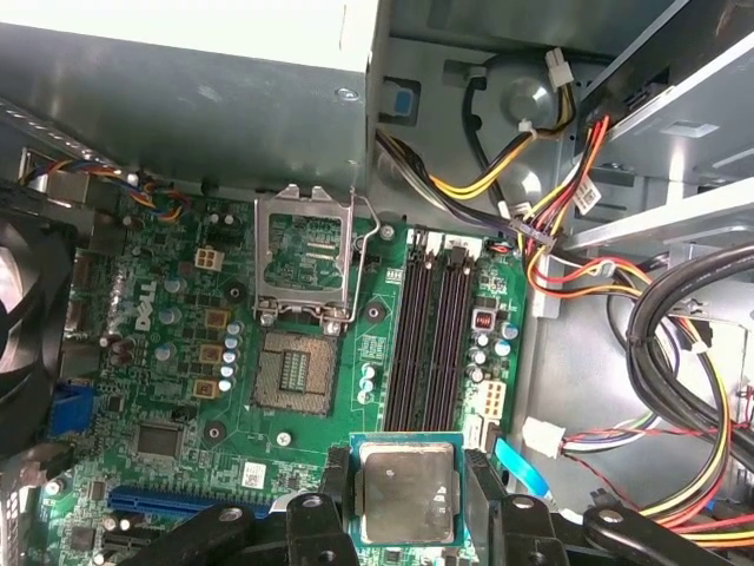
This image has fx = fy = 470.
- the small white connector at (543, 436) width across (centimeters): 2.1
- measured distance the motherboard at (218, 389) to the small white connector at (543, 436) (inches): 6.8
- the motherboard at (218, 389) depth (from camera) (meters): 0.244
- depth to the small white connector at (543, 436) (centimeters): 24.5
